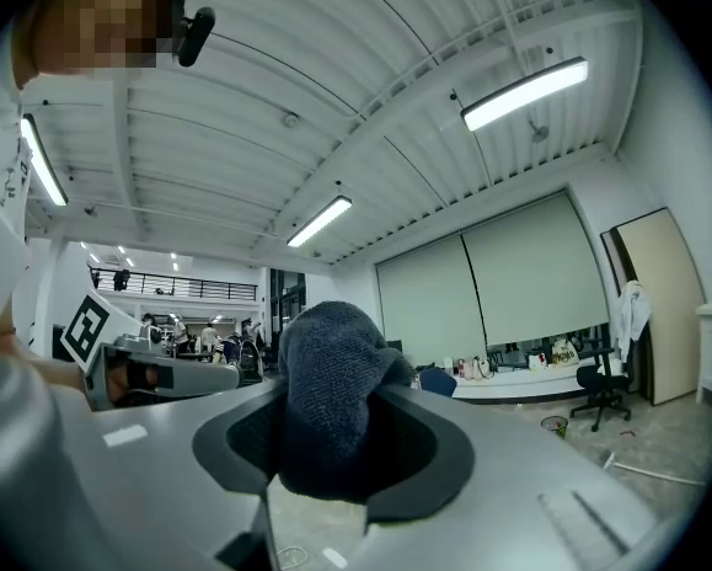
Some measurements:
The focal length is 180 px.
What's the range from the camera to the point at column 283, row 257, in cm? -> Close to 370.2 cm.
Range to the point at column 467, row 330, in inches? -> I'd estimate 104.8 in.
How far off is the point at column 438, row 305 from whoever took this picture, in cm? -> About 304.2 cm.
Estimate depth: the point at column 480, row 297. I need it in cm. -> The point at column 480, row 297 sits about 257.2 cm away.
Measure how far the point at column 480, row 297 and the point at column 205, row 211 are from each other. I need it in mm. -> Just about 4116 mm.
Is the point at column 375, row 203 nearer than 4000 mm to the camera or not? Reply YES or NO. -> YES
